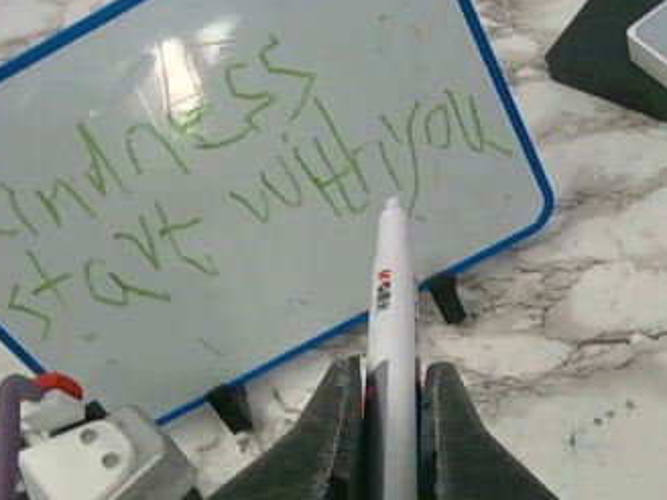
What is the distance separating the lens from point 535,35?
0.54m

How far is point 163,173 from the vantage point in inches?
16.08

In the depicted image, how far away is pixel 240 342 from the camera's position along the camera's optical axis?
462 millimetres

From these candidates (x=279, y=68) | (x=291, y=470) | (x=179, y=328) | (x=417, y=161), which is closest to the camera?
(x=291, y=470)

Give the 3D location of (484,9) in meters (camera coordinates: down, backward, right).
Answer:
(-0.175, -0.576, 0.110)

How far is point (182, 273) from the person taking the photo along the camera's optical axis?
1.433ft

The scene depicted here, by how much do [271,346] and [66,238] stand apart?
0.12 metres

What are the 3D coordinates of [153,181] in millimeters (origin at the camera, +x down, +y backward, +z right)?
(-33, -411, -88)

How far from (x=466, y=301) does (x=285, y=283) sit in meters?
0.11

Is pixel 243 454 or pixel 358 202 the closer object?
pixel 358 202

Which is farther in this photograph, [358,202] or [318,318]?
[318,318]

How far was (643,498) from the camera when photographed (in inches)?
14.53

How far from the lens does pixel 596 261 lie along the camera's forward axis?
0.44 metres

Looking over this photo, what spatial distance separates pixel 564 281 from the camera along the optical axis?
44.4 cm

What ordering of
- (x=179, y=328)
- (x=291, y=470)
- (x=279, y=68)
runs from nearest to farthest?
1. (x=291, y=470)
2. (x=279, y=68)
3. (x=179, y=328)

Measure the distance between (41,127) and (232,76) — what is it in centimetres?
9.2

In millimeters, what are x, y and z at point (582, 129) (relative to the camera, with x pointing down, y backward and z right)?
(-76, -490, 157)

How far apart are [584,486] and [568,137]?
220 millimetres

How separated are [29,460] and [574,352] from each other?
0.880 ft

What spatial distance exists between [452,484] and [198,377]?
396 mm

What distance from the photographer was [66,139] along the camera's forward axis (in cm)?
39.6

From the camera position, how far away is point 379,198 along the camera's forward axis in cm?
42.6

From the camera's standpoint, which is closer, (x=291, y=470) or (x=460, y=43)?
(x=291, y=470)
